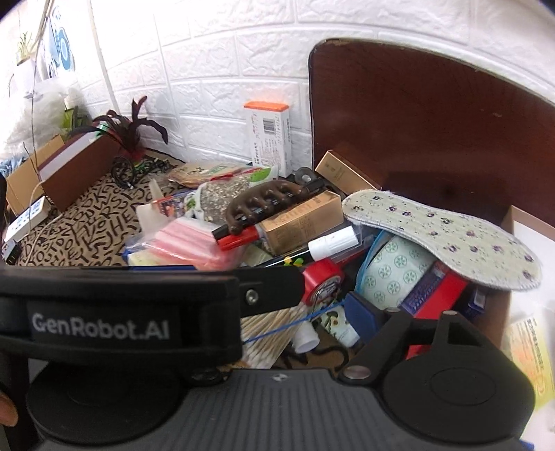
Any dark red-leaved plant in view? Yes
Pick the farther one: the point at x=355, y=141 or the point at x=232, y=125. The point at x=232, y=125
Point to a white brick-patterned wall. x=215, y=69
